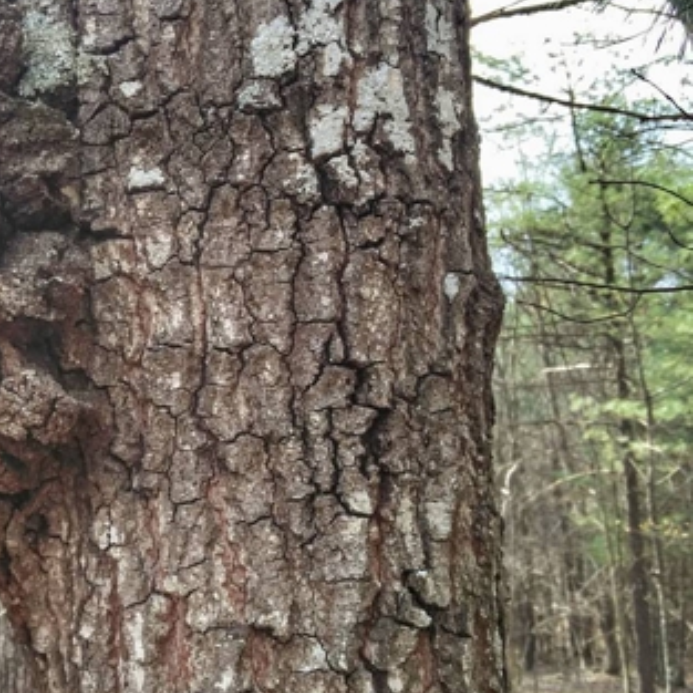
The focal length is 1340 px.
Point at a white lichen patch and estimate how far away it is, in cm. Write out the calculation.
Location: (386, 102)
Opposite edges: (370, 71), (406, 153)
Apparent size = sqrt((406 - 370)**2 + (153 - 71)**2) = 90 px
True size ~ 7.1 cm
Distance = focal length * true size / apparent size = 1340 * 7.1 / 90 = 105.7 cm
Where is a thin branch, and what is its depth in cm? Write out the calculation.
Location: (578, 105)
Opposite edges: (474, 80), (687, 120)
Apparent size = sqrt((687 - 474)**2 + (120 - 80)**2) = 217 px
True size ~ 26.8 cm
Distance = focal length * true size / apparent size = 1340 * 26.8 / 217 = 165.5 cm
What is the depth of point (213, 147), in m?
1.061
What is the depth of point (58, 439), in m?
1.041
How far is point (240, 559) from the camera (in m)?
1.011
